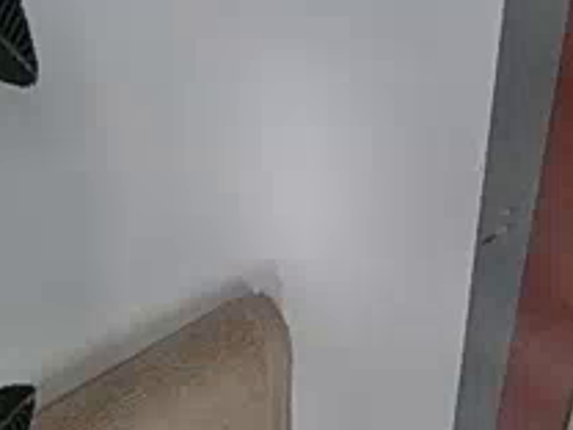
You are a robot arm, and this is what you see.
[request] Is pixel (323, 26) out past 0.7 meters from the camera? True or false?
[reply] false
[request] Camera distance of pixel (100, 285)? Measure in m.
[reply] 0.28 meters
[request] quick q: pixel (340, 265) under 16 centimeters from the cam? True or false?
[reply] false
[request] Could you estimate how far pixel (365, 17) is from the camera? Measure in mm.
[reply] 326 millimeters
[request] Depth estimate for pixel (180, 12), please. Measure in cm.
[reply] 26 centimeters
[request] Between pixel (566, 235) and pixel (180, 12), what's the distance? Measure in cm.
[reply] 271 centimeters
